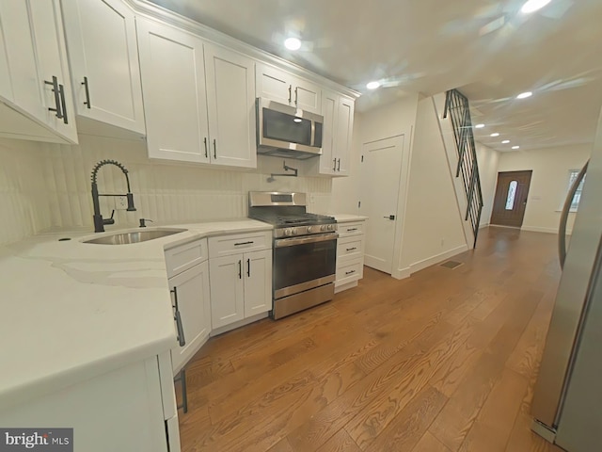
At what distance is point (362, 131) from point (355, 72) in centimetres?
126

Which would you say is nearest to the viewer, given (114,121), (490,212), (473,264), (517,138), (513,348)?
(114,121)

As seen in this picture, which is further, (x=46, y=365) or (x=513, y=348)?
(x=513, y=348)

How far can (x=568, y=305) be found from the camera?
1075 mm

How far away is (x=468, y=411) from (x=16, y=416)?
189cm

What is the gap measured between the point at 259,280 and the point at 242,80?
1.78 meters

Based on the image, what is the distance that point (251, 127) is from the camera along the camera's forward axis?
206cm

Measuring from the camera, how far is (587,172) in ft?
3.39

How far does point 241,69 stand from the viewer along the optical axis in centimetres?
193

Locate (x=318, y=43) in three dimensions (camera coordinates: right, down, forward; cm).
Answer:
(15, -159, 193)

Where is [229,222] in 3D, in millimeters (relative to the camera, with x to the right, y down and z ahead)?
(-682, -32, 2113)

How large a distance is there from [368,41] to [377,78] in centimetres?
66

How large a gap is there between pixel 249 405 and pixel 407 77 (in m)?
3.30

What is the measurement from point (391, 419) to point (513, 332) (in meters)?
1.62

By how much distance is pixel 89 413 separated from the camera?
41cm

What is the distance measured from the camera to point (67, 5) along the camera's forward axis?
3.71ft

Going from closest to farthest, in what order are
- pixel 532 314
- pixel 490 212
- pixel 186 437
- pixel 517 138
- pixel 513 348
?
pixel 186 437, pixel 513 348, pixel 532 314, pixel 517 138, pixel 490 212

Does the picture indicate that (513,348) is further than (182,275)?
Yes

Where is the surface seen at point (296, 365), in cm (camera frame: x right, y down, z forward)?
(-3, 101, 160)

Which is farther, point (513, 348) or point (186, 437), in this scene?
point (513, 348)

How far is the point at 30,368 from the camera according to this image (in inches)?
14.3

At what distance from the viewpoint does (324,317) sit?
220 centimetres

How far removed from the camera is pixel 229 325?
1957mm
